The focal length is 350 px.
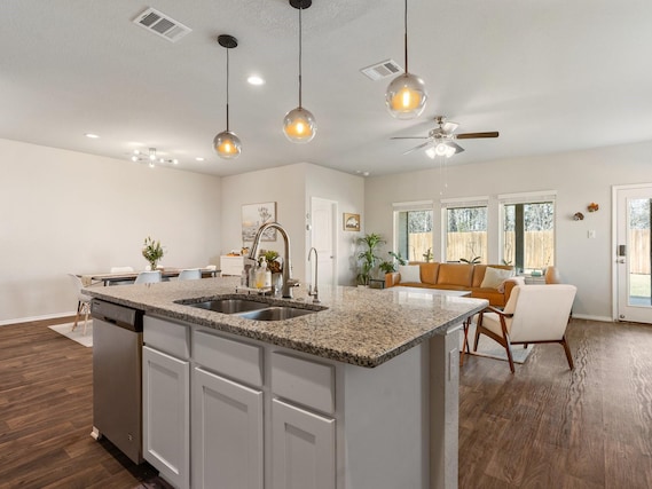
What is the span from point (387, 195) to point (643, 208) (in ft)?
14.1

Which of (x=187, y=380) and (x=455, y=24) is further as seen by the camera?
(x=455, y=24)

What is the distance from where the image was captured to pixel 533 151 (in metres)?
5.76

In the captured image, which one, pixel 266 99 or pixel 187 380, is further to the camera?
pixel 266 99

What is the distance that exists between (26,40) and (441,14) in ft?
9.95

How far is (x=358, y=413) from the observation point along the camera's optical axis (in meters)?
1.07

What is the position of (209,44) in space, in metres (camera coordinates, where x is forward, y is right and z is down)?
(2.65, -0.89, -1.52)

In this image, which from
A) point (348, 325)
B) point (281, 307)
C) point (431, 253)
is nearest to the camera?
point (348, 325)

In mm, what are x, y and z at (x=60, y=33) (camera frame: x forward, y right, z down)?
(2555, -1934, -1534)

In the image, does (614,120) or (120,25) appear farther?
(614,120)

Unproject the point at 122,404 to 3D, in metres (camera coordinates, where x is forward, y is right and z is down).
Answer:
(1.92, -1.12, 0.88)

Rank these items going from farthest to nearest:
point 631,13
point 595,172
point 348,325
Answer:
point 595,172
point 631,13
point 348,325

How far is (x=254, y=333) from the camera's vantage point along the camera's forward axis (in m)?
1.20

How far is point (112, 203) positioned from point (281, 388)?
6.36 m

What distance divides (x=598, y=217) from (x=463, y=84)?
3.93m

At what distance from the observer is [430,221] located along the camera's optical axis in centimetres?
735

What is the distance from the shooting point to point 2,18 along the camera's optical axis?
2.40m

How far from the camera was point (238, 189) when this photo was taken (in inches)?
300

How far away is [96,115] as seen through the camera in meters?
4.15

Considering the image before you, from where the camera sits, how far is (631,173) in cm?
525

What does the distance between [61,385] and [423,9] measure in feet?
13.2

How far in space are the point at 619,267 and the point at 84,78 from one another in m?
7.37

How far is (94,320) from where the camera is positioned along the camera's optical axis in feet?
7.07
